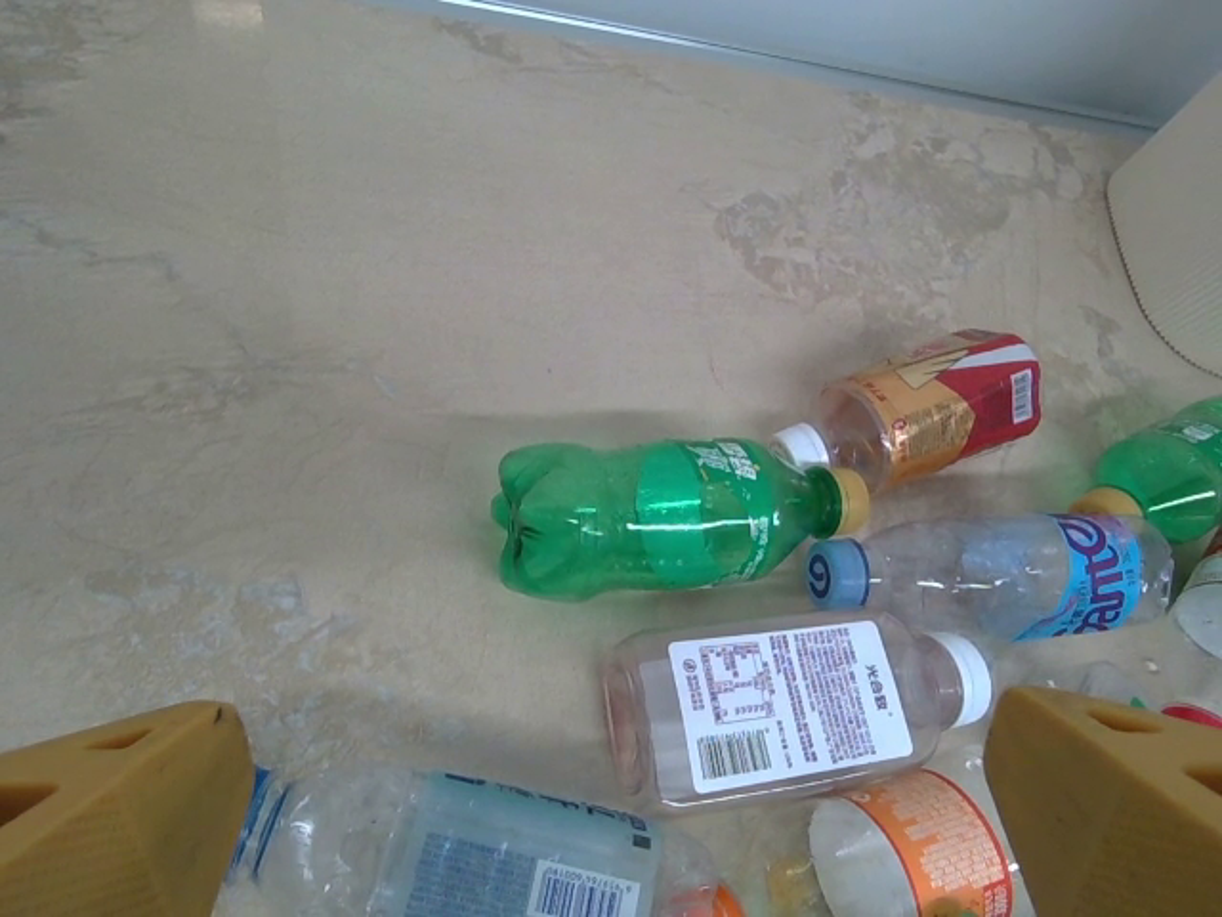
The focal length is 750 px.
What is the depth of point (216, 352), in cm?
31.3
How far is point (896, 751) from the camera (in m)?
0.280
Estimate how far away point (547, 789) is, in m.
0.278
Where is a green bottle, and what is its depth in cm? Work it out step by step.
Pixel: (669, 514)
Opposite edges: (679, 443), (682, 588)
Size in the image = √((682 − 679)² + (588 − 443)²) = 145 px
Real size ≈ 5.7 cm
Distance from the camera = focal length × real size / size in the image = 750 × 5.7 / 145 = 29.5 cm
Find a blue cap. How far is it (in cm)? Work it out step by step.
Pixel: (837, 568)
Opposite edges: (808, 574), (867, 574)
Size in the image = 867 − 808 = 59 px
Real size ≈ 2.6 cm
Distance from the camera = focal length × real size / size in the image = 750 × 2.6 / 59 = 33.1 cm
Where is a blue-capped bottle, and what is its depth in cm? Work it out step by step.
Pixel: (1020, 577)
Opposite edges: (808, 576), (1169, 576)
Size in the image = 1169 − 808 = 361 px
Real size ≈ 16.2 cm
Distance from the camera = focal length × real size / size in the image = 750 × 16.2 / 361 = 33.7 cm
